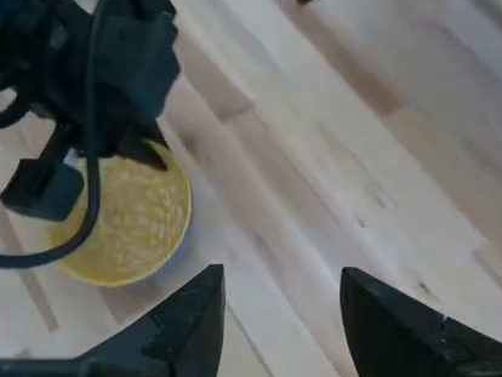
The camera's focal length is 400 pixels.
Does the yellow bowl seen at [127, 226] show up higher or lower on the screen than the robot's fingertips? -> higher
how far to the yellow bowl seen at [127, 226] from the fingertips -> about 27.2 centimetres
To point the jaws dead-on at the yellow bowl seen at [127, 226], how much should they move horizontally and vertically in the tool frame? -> 11.8 centimetres left, 7.6 centimetres down
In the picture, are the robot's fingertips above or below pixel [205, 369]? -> above
